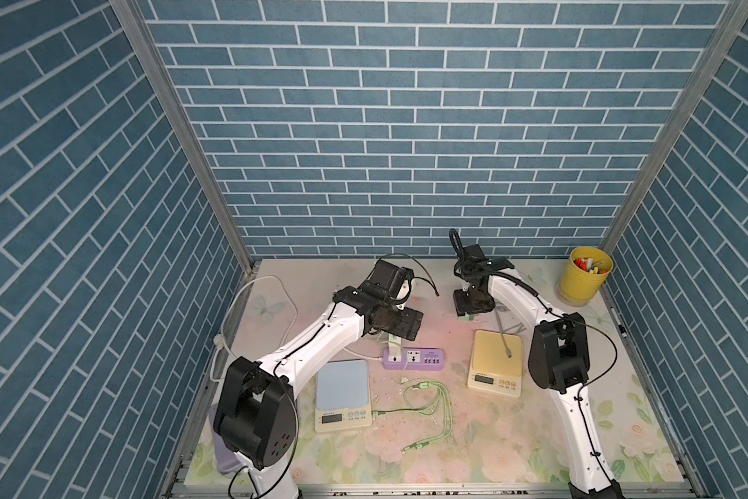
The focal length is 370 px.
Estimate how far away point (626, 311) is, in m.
1.134
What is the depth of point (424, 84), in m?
0.838
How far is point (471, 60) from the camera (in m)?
0.802
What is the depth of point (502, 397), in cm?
93.5
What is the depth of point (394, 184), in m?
1.046
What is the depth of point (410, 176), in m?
1.029
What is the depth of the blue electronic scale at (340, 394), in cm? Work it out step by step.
Edge pixels: (314, 394), (367, 394)
True span ≈ 13.0 cm
Span in pixels = 367 - 314 = 53 px
Depth = focal length · true span / span in pixels = 370 · 13.0 / 53 = 90.8 cm
